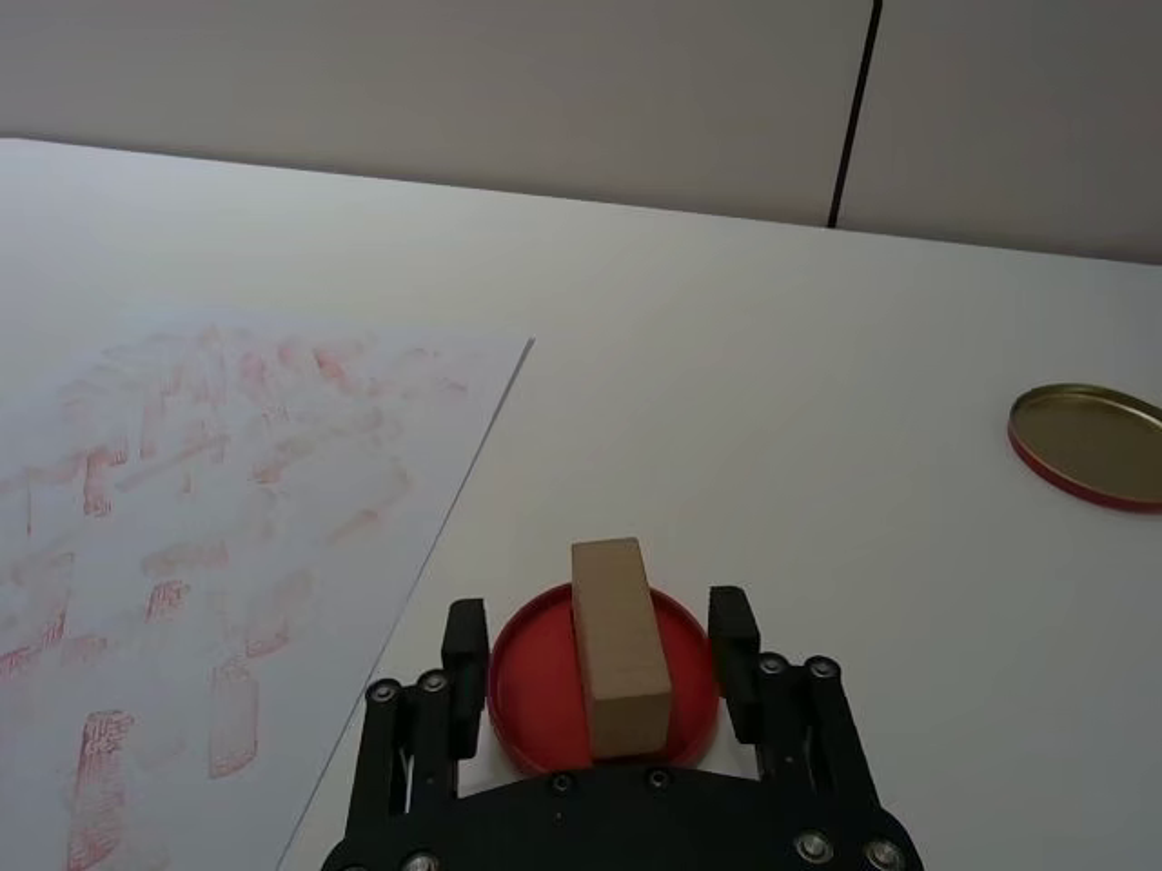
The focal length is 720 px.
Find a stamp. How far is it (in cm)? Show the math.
Pixel: (618, 659)
Endpoints: (578, 654), (661, 642)
Apparent span = √((661 - 578)² + (654 - 642)²) = 84 px
Real span ≈ 1.9 cm
Distance = focal length · real span / apparent span = 720 · 1.9 / 84 = 16.3 cm
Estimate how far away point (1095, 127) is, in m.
0.34
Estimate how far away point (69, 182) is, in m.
0.48
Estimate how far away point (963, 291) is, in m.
0.35
